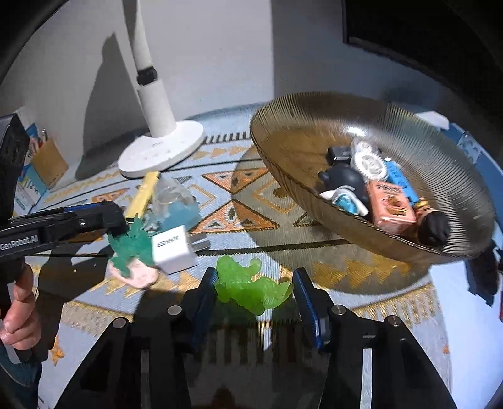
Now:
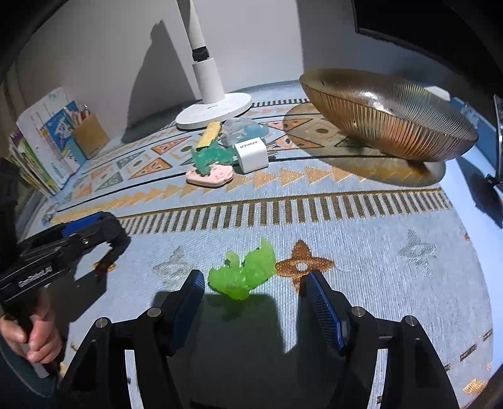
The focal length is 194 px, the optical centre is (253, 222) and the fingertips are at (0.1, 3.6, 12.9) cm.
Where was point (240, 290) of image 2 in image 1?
out of view
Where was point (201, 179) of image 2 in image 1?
[123, 279]
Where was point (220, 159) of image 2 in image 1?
[142, 252]
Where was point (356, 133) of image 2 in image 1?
[315, 218]
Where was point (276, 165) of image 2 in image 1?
[208, 262]
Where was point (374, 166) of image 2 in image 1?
[346, 261]
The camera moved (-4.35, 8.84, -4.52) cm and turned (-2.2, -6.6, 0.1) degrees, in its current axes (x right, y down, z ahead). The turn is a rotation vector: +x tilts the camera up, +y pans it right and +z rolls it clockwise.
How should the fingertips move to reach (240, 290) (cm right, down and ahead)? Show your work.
Same point in image 1: out of view, so can't triangulate
Estimated depth ~ 12.1 cm
Right of the camera ~ -0.8 cm
Down from the camera ~ 4.4 cm
From the fingertips = (right, down, depth) - fingertips = (-0.8, 4.4, 12.1) - (0.1, 3.6, 12.9) = (-0.9, 0.8, -0.8) cm
Between the fingers? yes
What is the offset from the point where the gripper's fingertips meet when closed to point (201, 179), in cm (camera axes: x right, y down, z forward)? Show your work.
Same point in image 1: (123, 279)
Lens distortion: too large to triangulate
Estimated depth ~ 19.4 cm
Right of the camera ~ -5.4 cm
Down from the camera ~ -4.5 cm
From the fingertips = (right, down, depth) - fingertips = (-5.4, -4.5, 19.4) - (0.1, 3.6, 12.9) = (-5.5, -8.1, 6.5) cm
Between the fingers? no
